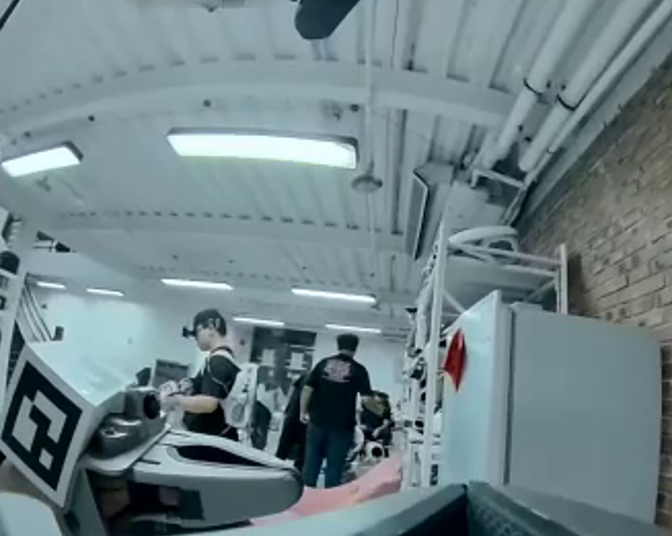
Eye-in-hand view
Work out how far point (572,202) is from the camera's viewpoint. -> ~129.6 cm
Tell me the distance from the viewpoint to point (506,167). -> ~166.1 cm
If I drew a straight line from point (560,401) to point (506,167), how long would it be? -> ~155.3 cm
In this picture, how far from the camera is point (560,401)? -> ~52.3 cm
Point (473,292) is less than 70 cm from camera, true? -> nope
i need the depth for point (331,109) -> ~205.8 cm
